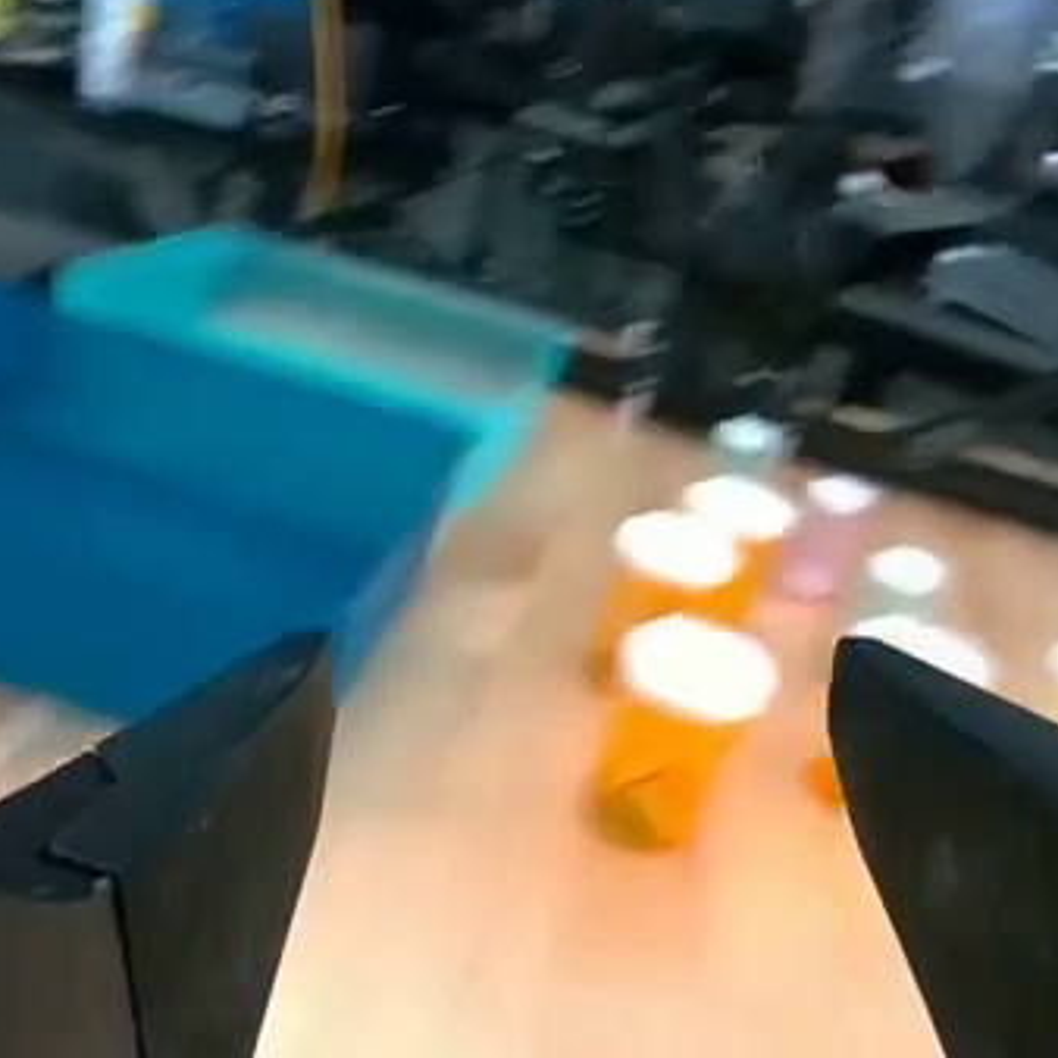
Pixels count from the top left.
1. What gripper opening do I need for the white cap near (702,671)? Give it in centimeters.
That'd be about 5.1 cm.
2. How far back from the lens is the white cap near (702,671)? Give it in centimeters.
Estimated at 32.8 cm.
